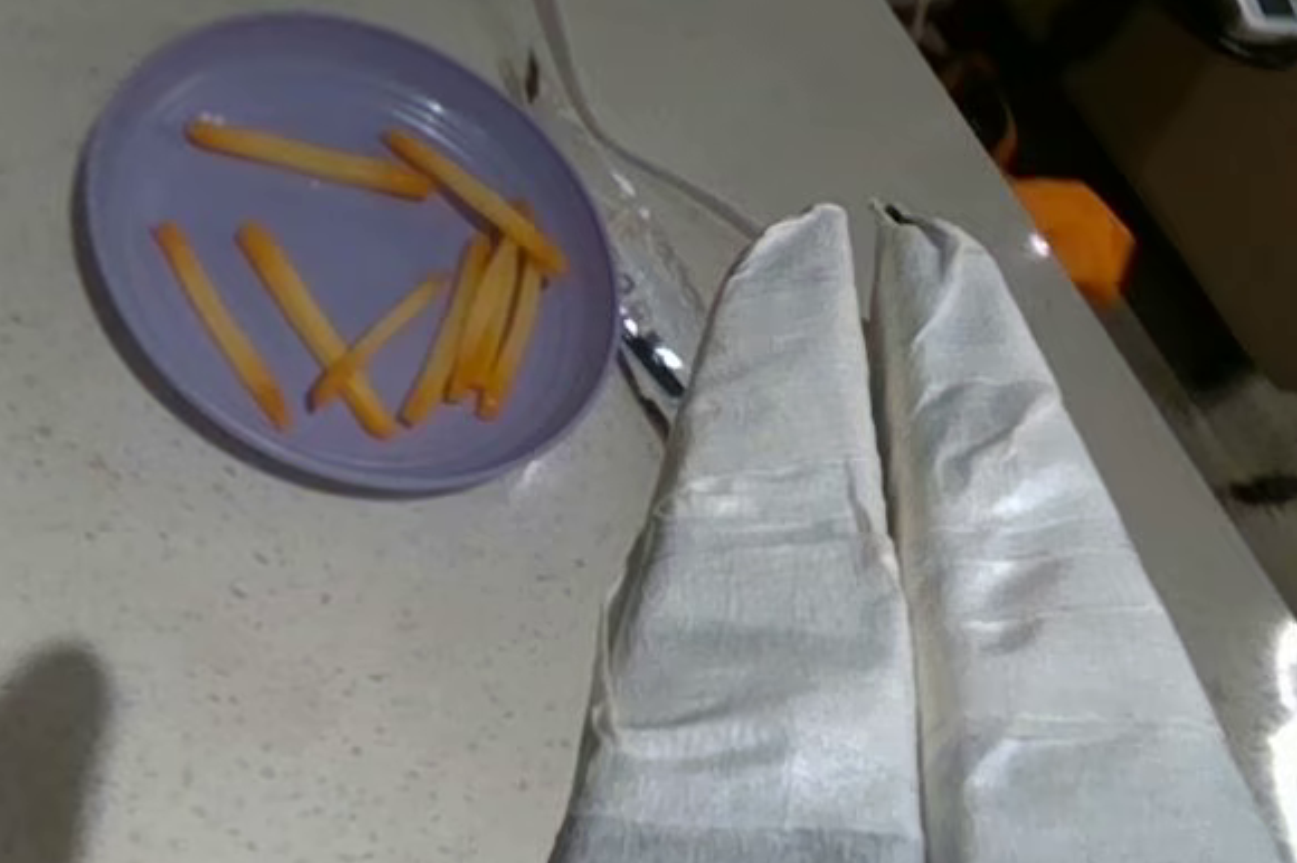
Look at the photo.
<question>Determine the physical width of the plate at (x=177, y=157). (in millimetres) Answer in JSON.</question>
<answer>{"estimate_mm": 187}</answer>
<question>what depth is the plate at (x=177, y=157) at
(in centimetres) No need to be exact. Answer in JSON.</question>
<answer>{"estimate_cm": 49}</answer>
